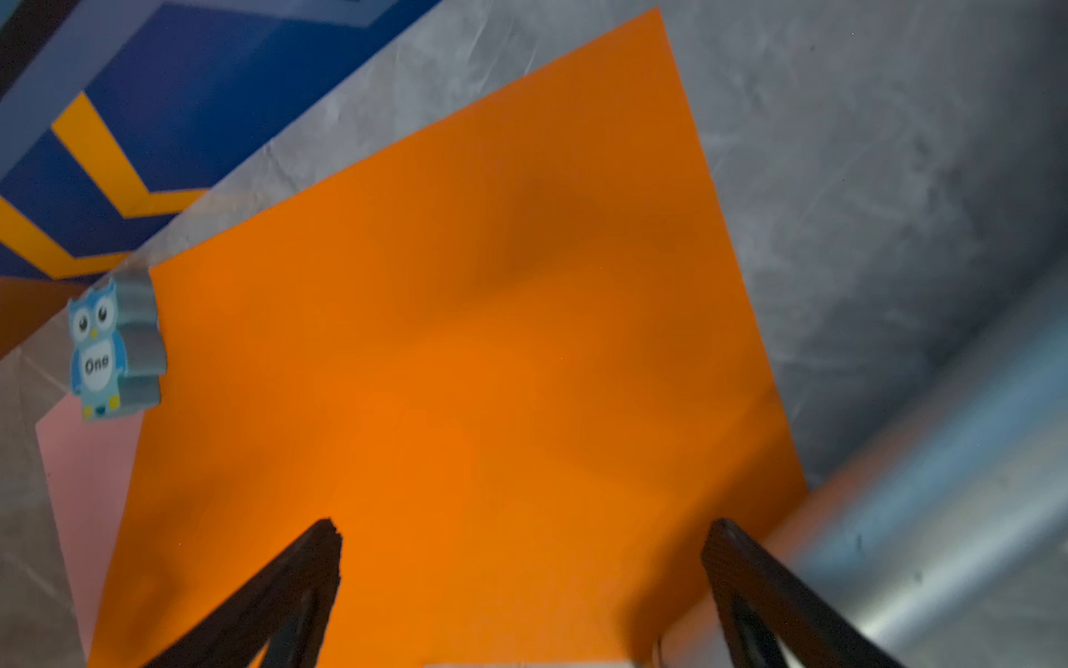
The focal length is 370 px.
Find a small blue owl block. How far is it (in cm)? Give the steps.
Pixel: (120, 355)
Edge pixels: (104, 287), (125, 414)
Apparent span = sqrt((125 - 104)**2 + (414 - 287)**2) = 129 px
Actual span ~ 6.8 cm
Distance = focal length * actual span / apparent span = 370 * 6.8 / 129 = 19.5 cm
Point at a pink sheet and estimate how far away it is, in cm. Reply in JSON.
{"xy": [87, 451], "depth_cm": 24.2}
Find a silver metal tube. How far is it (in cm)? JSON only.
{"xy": [947, 502], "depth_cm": 8.7}
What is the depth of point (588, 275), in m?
0.145
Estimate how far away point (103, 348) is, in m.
0.209
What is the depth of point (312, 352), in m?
0.187
